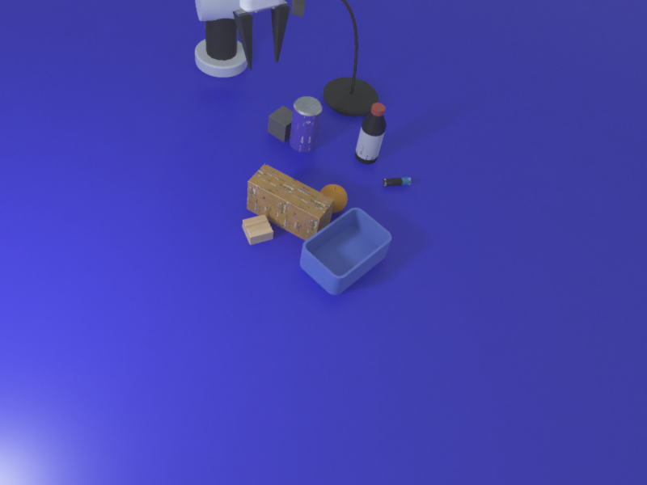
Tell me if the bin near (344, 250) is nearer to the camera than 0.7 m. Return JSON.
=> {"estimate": false}
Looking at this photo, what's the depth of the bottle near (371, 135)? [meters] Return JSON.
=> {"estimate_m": 1.36}
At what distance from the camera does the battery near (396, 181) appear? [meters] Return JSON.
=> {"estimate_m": 1.39}
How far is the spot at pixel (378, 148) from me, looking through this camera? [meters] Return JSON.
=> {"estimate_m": 1.40}
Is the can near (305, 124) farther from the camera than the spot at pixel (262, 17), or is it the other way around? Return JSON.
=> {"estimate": "spot at pixel (262, 17)"}
